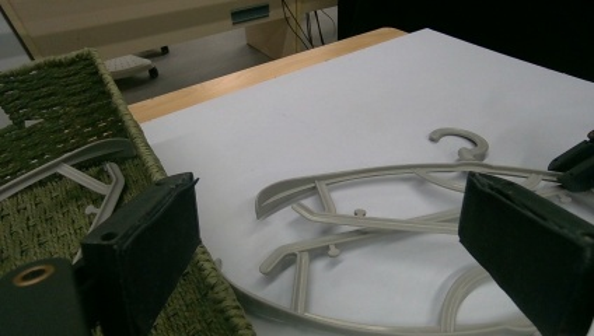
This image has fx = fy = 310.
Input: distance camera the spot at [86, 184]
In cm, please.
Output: Around 27.7 centimetres
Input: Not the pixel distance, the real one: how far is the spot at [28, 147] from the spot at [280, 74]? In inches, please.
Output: Around 14.4 inches
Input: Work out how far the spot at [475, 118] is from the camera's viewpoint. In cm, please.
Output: Around 40.4 centimetres
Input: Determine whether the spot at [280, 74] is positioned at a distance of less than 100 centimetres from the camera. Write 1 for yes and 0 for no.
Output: 1
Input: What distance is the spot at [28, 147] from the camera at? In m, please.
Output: Around 0.286 metres
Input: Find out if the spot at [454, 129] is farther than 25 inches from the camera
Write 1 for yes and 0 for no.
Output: 0
